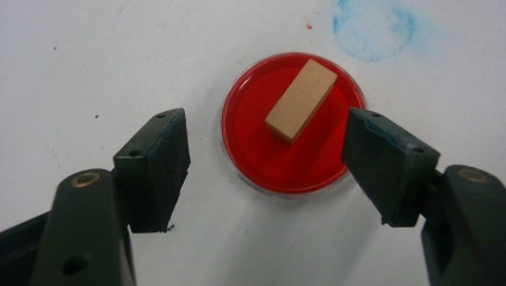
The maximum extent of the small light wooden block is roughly 0.036 m.
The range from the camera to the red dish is 0.134 m.
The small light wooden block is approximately 0.016 m in width.
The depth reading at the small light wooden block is 0.115 m.
